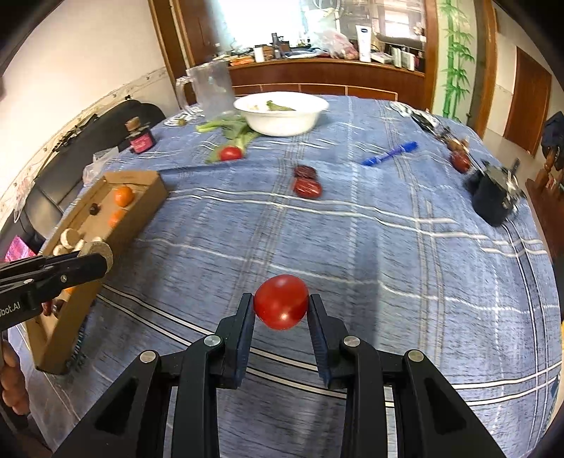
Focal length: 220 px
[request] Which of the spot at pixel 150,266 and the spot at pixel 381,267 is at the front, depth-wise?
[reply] the spot at pixel 381,267
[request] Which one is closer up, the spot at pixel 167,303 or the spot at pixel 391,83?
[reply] the spot at pixel 167,303
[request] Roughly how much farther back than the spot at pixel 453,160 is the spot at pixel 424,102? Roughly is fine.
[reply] approx. 32 cm
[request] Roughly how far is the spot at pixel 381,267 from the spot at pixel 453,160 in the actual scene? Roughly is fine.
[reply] approx. 25 cm
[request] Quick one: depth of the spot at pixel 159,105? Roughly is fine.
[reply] approx. 117 cm
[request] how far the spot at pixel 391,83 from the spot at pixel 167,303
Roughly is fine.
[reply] approx. 92 cm
